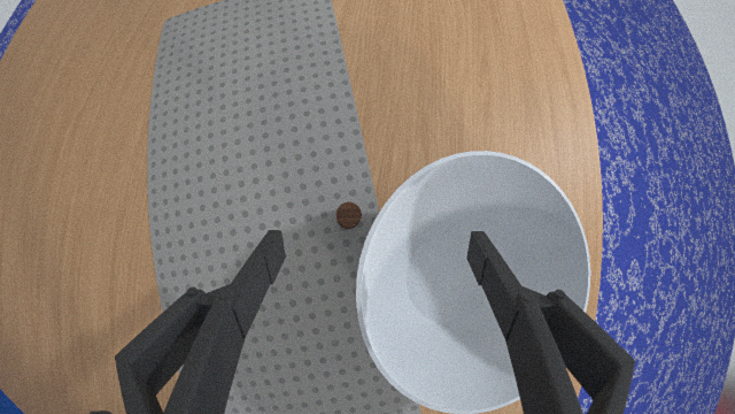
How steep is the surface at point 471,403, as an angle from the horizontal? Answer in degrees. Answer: 85 degrees
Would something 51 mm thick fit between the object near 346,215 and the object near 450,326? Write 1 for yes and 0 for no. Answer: 0
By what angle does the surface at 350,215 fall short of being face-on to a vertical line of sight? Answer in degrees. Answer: 0 degrees
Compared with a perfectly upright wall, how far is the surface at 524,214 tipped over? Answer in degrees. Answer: 28 degrees
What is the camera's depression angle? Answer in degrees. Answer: 80 degrees
